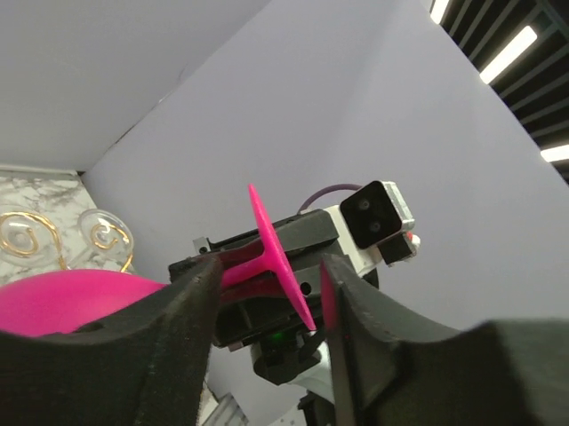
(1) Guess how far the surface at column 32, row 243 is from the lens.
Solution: 12.7 inches
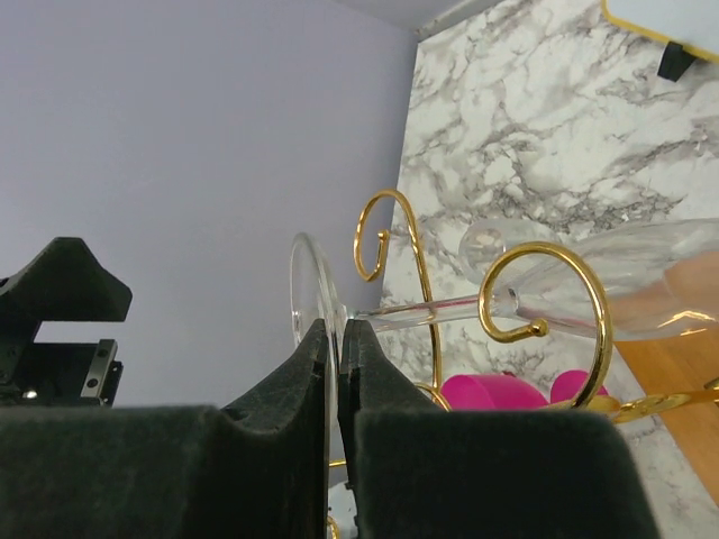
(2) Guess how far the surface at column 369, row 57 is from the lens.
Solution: 32.8 inches
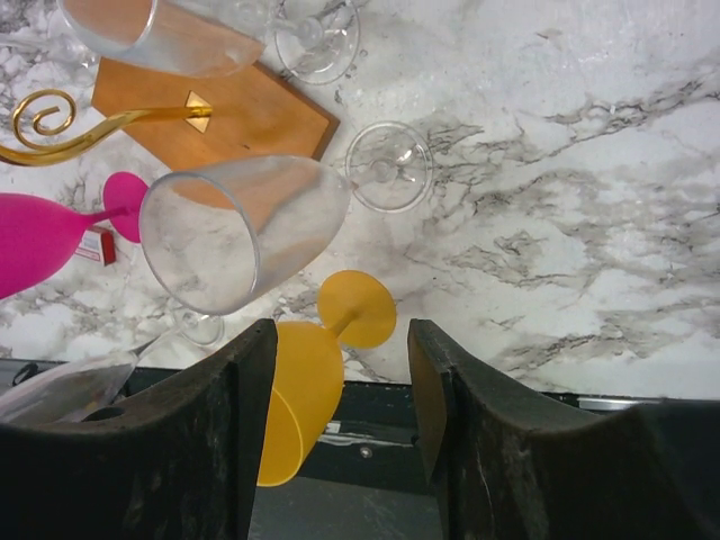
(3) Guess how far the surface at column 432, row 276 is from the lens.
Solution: 13.9 inches
